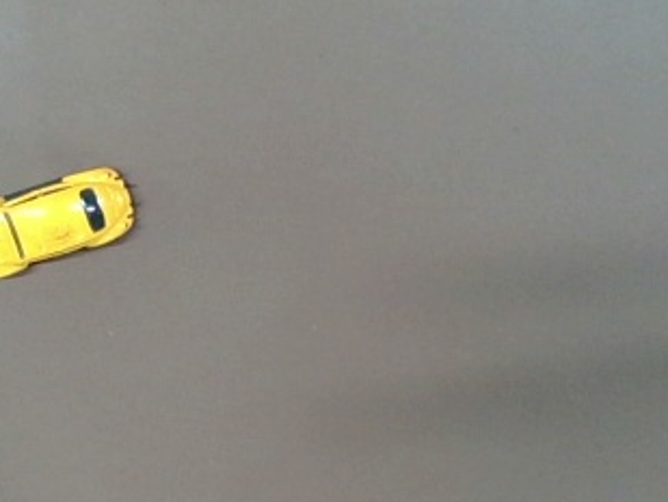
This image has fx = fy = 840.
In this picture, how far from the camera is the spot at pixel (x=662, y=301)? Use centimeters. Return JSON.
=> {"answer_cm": 57.5}
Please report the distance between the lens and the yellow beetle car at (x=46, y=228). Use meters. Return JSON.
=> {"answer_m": 0.479}
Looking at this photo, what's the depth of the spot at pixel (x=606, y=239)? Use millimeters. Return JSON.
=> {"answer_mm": 563}
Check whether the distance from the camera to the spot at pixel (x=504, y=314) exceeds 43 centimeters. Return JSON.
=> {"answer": true}
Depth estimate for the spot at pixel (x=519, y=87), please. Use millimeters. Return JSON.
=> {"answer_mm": 538}
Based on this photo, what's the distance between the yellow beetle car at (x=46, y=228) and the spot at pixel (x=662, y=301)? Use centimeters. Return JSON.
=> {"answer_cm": 39.5}
